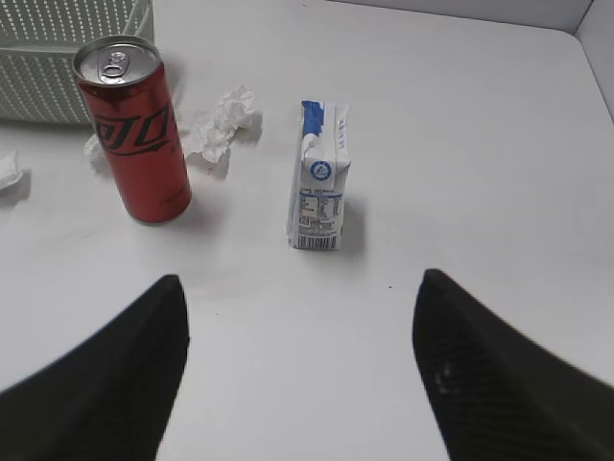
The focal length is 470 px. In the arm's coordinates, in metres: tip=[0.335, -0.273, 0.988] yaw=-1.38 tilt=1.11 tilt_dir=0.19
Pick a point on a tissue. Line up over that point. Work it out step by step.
Tissue: at (11, 173)
Spot straight below the gripper: below the picture
Error right in the picture ≈ -0.240 m
Error up in the picture ≈ 0.226 m
Picture right, in the arm's axes = (cos(yaw), sin(yaw)) = (cos(-1.38), sin(-1.38)) = (0.190, -0.982)
Picture up, in the arm's axes = (-sin(yaw), cos(yaw)) = (0.982, 0.190)
Move = error right · picture right + error up · picture up = -0.240 · (0.190, -0.982) + 0.226 · (0.982, 0.190) = (0.176, 0.279) m
Target = tip + move = (0.335, -0.273) + (0.176, 0.279) = (0.511, 0.006) m
Distance to move = √(0.176² + 0.279²) = 0.330 m
Lined up before moving (within 0.02 m)? 0.330 ≥ 0.02, so no
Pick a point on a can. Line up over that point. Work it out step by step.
Can: at (120, 74)
Spot straight below the gripper: below the picture
Error right in the picture ≈ -0.110 m
Error up in the picture ≈ 0.196 m
Picture right, in the arm's axes = (cos(yaw), sin(yaw)) = (cos(-1.38), sin(-1.38)) = (0.190, -0.982)
Picture up, in the arm's axes = (-sin(yaw), cos(yaw)) = (0.982, 0.190)
Move = error right · picture right + error up · picture up = -0.110 · (0.190, -0.982) + 0.196 · (0.982, 0.190) = (0.172, 0.145) m
Target = tip + move = (0.335, -0.273) + (0.172, 0.145) = (0.507, -0.128) m
Distance to move = √(0.172² + 0.145²) = 0.225 m
Lined up before moving (within 0.02 m)? 0.225 ≥ 0.02, so no
